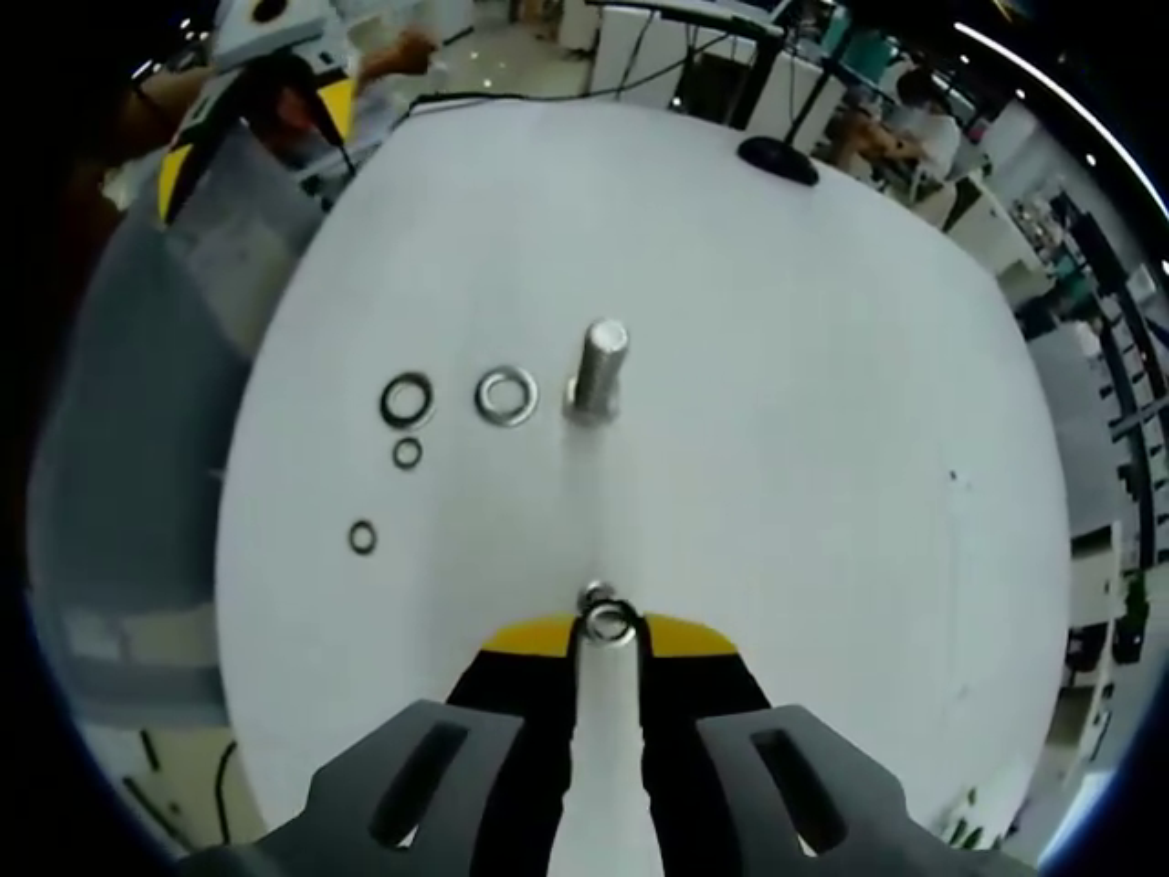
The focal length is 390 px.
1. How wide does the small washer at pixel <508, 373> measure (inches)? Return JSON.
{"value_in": 1.4}
